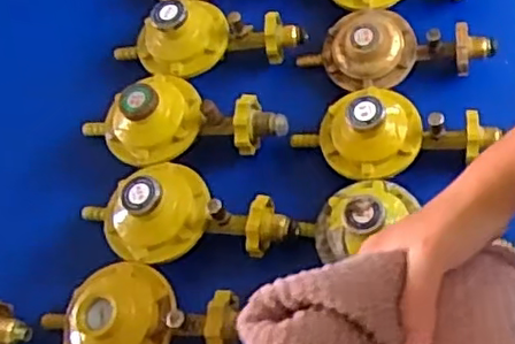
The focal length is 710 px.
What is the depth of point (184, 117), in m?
0.573
